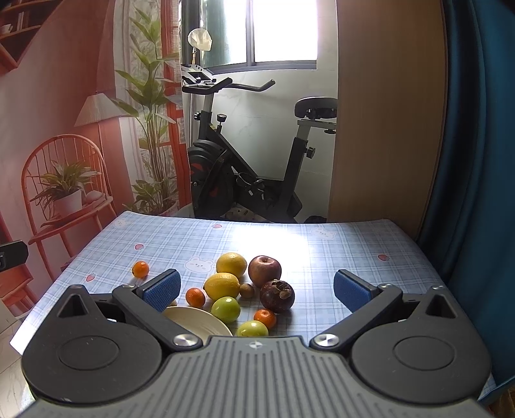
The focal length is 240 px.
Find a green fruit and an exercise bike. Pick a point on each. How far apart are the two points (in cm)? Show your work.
Green fruit: pixel (226, 309), depth ≈ 36.9 cm
Exercise bike: pixel (222, 179), depth ≈ 136.4 cm
Offset across the image ≈ 37.3 cm
Depth offset = 136.4 − 36.9 = 99.5 cm
Total distance = √(offset across the image² + depth offset²) = √(37.3² + 99.5²) = 106.3 cm
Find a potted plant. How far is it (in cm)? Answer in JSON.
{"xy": [65, 185], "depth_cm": 75.7}
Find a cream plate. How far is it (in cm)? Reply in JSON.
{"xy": [197, 321], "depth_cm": 35.3}
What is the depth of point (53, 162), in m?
0.687
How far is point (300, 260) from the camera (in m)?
0.525
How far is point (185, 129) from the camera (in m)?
1.321
